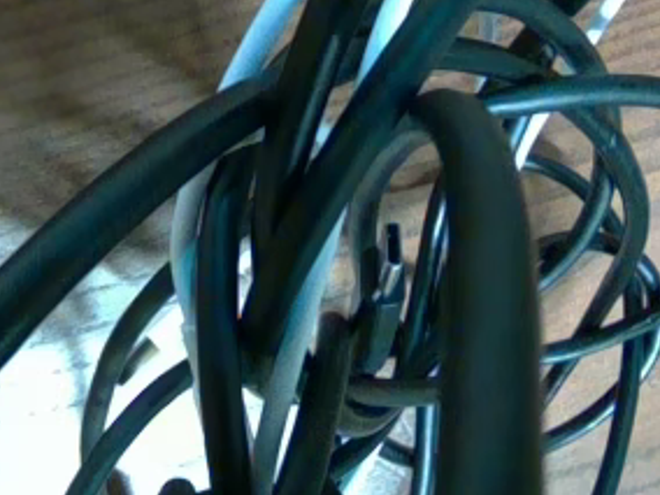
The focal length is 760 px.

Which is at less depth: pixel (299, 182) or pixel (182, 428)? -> Pixel (299, 182) is the nearer one.
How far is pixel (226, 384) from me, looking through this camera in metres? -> I'd estimate 0.086 m.
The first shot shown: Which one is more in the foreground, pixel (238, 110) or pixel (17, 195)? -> Pixel (238, 110), I think.
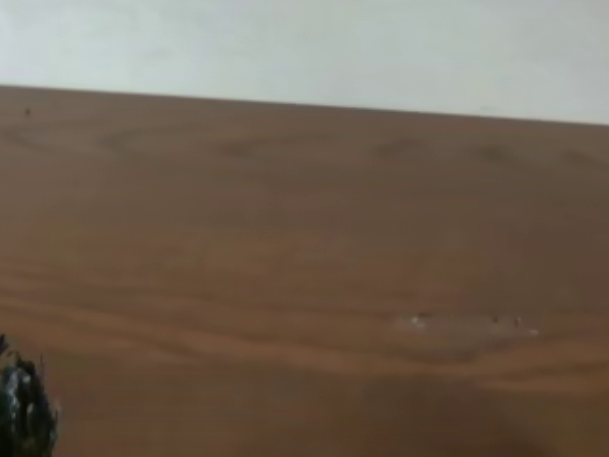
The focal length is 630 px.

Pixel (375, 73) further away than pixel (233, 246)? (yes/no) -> yes
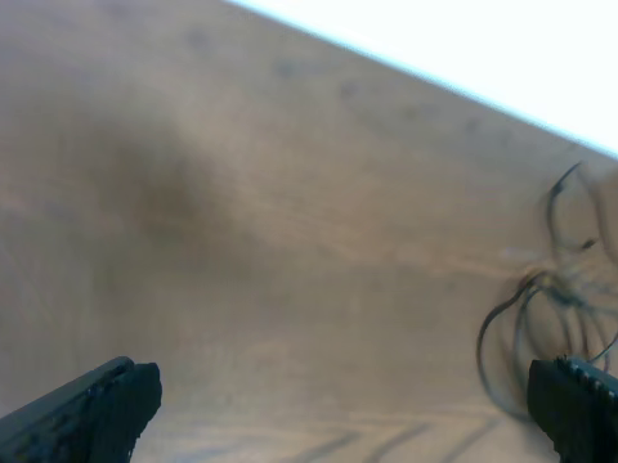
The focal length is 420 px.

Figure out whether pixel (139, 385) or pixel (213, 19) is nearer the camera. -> Going with pixel (139, 385).
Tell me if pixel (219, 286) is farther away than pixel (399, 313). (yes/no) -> no
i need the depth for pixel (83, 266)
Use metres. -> It's 0.364 m away.
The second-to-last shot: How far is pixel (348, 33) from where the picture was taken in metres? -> Depth: 0.569 m.
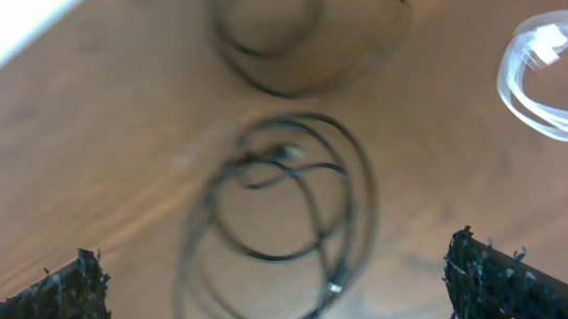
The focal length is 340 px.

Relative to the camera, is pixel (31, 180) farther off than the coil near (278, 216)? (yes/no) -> yes
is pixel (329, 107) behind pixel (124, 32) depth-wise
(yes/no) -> no
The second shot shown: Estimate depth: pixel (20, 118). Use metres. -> Maybe 0.584 m.
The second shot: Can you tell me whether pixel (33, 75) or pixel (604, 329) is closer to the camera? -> pixel (604, 329)
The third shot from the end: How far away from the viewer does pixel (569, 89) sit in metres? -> I'd estimate 0.568 m.
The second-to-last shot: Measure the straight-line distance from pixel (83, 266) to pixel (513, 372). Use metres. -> Roughly 0.497 m.
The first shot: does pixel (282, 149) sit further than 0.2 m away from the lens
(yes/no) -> no
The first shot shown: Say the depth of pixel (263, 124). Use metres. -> Maybe 0.087 m.
